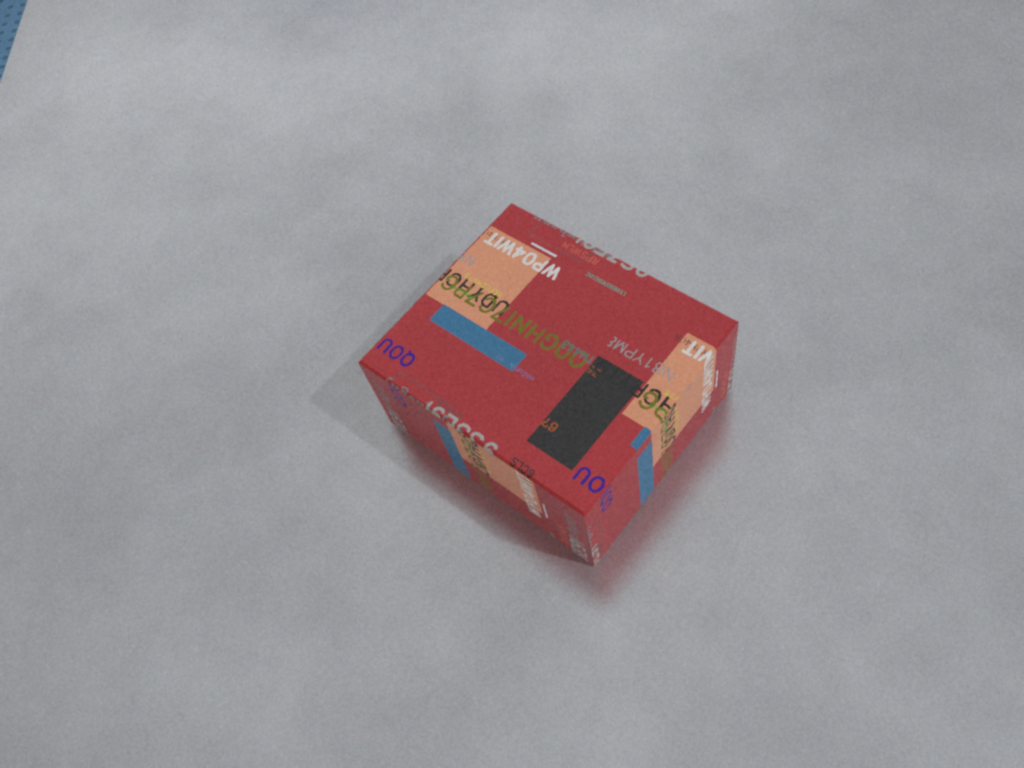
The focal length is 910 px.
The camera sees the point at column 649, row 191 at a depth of 326 mm.
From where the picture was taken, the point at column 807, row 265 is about 300 mm away.
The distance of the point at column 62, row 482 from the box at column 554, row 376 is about 171 mm.
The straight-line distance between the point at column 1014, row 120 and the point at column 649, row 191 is 128 mm.
